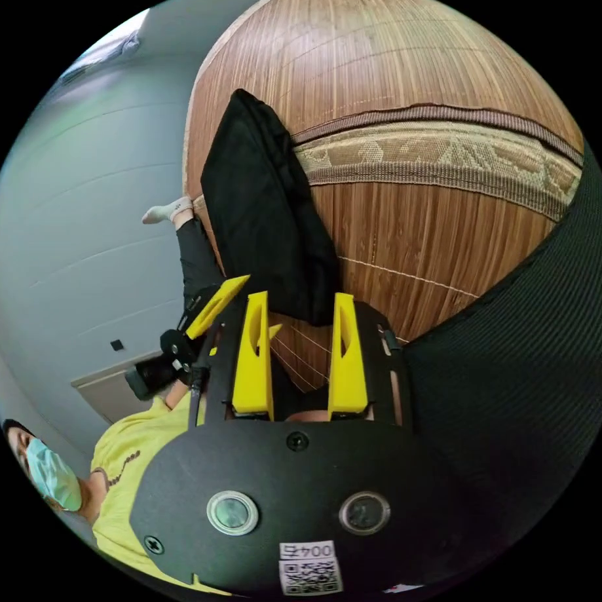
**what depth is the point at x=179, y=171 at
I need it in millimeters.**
~881 mm

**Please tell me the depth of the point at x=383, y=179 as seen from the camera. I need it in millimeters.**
~101 mm

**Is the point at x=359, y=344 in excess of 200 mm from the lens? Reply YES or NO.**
NO

